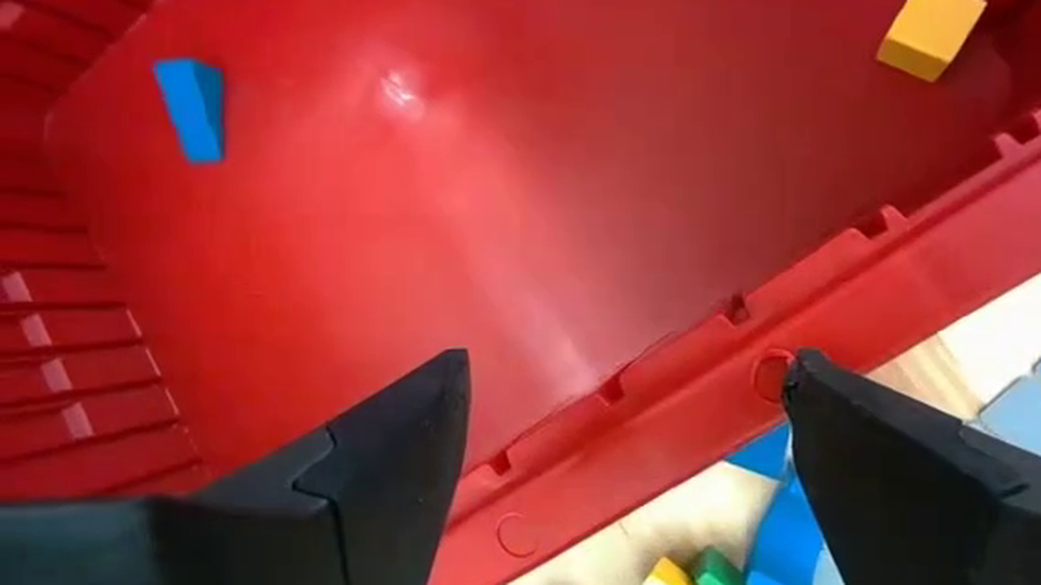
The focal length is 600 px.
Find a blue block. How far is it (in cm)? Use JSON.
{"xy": [189, 79], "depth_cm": 38.2}
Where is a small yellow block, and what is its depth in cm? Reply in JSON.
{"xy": [941, 13], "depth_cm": 26.2}
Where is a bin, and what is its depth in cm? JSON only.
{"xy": [591, 170], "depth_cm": 33.1}
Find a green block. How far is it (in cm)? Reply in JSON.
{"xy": [718, 574], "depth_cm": 29.9}
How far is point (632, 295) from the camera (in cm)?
32.3
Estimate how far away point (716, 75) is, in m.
0.315
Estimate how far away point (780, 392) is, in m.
0.116
